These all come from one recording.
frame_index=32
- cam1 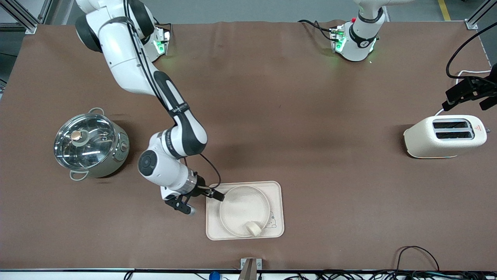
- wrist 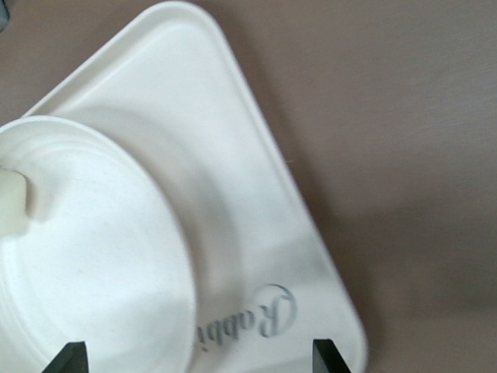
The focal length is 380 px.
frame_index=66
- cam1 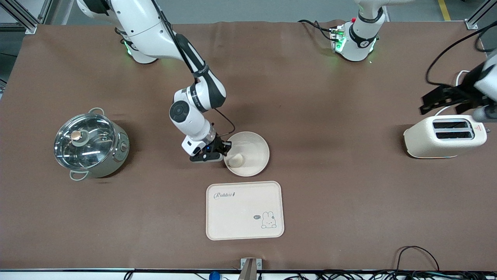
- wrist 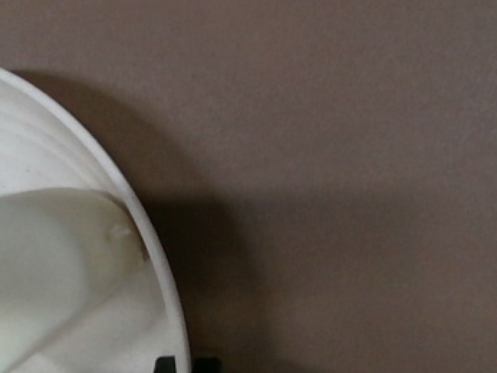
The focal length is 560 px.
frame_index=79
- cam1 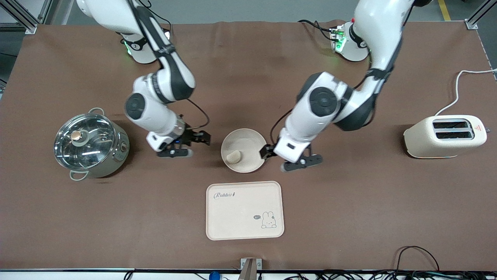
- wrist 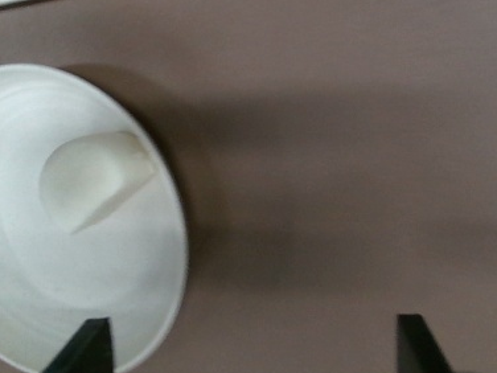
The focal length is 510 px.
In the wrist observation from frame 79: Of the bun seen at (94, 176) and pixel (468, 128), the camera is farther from the bun seen at (94, 176).
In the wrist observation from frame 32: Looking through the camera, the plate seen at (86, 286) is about 251 mm away.
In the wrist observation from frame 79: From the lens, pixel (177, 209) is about 296 mm away.
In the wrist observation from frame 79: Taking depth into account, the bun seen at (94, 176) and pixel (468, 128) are 211 mm apart.
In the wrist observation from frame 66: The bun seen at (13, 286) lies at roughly 154 mm from the camera.
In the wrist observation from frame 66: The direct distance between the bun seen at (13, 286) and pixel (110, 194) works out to 37 mm.
